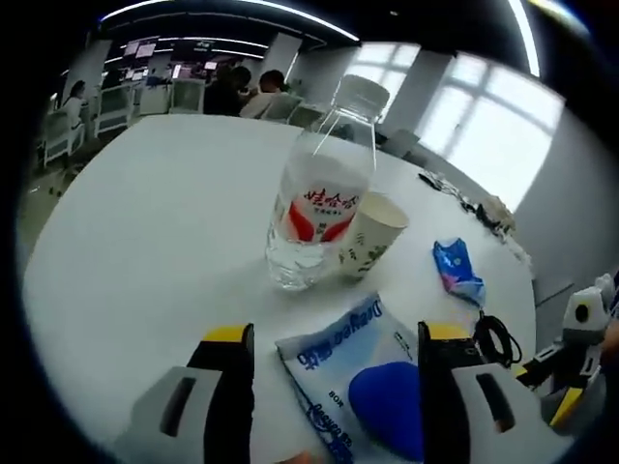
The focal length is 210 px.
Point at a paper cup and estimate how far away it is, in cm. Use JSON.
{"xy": [379, 221], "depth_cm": 17.0}
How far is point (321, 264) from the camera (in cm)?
17.0
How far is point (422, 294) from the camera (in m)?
0.25
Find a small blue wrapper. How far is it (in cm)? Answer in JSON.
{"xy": [460, 282], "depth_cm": 26.7}
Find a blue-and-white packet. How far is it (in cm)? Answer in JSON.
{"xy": [323, 360], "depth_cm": 12.9}
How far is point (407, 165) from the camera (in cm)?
117.6
